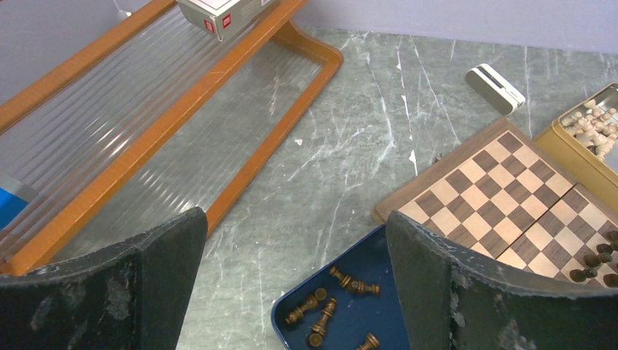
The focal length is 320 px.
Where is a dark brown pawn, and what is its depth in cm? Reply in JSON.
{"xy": [310, 304], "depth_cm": 36.2}
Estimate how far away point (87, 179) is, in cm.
27.0
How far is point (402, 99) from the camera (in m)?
0.541
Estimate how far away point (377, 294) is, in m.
0.388
